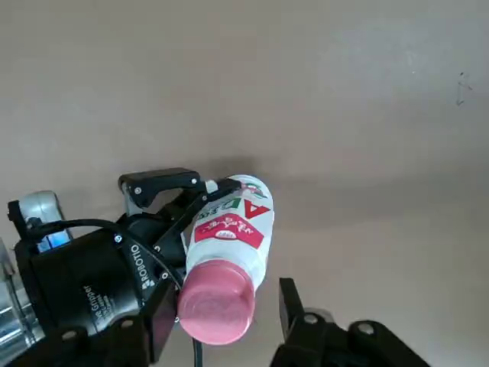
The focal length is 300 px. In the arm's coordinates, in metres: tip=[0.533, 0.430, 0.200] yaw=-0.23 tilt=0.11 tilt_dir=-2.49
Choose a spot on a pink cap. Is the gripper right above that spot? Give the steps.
Pink cap: at (215, 300)
Spot straight below the gripper: (229, 288)
Offset right in the image ≈ -0.007 m
Offset up in the image ≈ -0.003 m
Image right, in the arm's axes = (cos(yaw), sin(yaw)) = (cos(-0.23), sin(-0.23)) = (0.974, -0.228)
Image up, in the arm's axes = (-sin(yaw), cos(yaw)) = (0.228, 0.974)
Move = offset right × image right + offset up × image up = -0.007 × (0.974, -0.228) + (-0.003) × (0.228, 0.974) = (-0.008, -0.001) m
Goal = tip + move = (0.533, 0.430) + (-0.008, -0.001) = (0.525, 0.429) m
Length of the move = √((-0.008)² + (-0.001)²) = 0.008 m
Lined up (within 0.02 m)? 0.008 < 0.02, so yes
